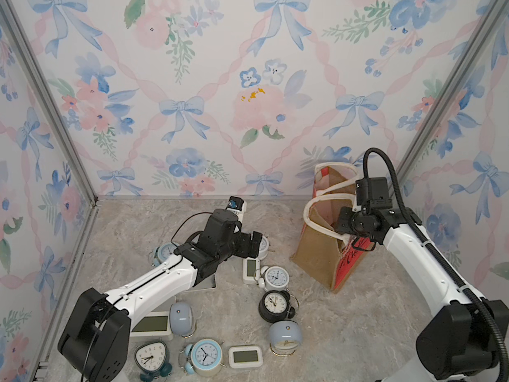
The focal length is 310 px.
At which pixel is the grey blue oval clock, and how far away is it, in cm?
(181, 316), 83.1 cm
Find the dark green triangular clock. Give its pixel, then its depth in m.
(151, 356), 0.809 m
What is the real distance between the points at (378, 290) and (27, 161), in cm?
112.6
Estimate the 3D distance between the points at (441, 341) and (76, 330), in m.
0.550
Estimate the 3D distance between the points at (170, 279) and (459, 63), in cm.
97.9
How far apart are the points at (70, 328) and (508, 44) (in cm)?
114.0
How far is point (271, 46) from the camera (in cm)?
84.8
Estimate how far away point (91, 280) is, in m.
1.007
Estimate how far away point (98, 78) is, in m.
0.907
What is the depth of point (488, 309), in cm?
44.6
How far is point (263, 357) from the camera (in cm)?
83.8
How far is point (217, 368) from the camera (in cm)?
79.7
